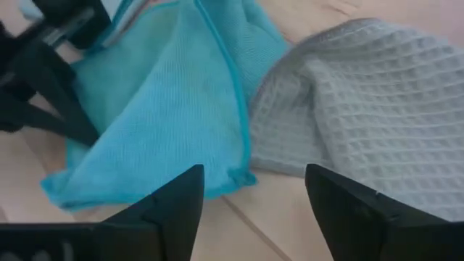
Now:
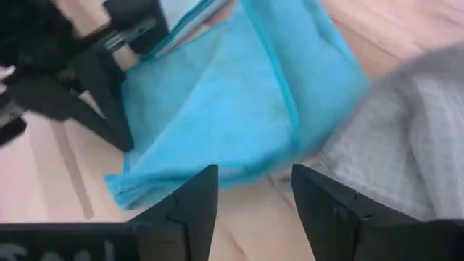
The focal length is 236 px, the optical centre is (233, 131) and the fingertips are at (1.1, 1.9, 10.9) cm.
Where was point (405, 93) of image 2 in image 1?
[301, 73]
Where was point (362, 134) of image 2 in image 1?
[271, 117]
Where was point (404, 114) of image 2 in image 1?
[307, 92]
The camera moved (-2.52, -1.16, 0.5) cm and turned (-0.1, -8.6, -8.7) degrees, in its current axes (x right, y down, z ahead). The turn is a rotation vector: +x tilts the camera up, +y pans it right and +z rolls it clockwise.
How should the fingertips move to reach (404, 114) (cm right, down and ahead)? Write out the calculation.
In image 1: (307, 92)
Lens distortion: small
Without the rotation = (307, 92) rotated by (0.1, 8.6, 8.7) degrees = (354, 104)
Disparity in x = 354 − 404 = -50 px
Pixels from centre = 354 − 233 = 121 px
Depth = (focal length × move right − pixels from centre × move ahead) / disparity = (236 × (-2.52) − 121 × 0.5) / (-50) = (-594.72 − 60.5) / (-50) = -655.22 / (-50) = 13.1 cm
Right of the camera = (x − centre x) × depth / focal length = (404 − 233) × 13.1 / 236 = 9.5 cm
Down from the camera = (y − centre y) × depth / focal length = (114 − 131) × 13.1 / 236 = -0.9 cm
From the fingertips = (right, down, depth) − fingertips = (9.5, -0.9, 13.1) − (1.1, 1.9, 10.9) = (8.4, -2.8, 2.2) cm
Between the fingers? no
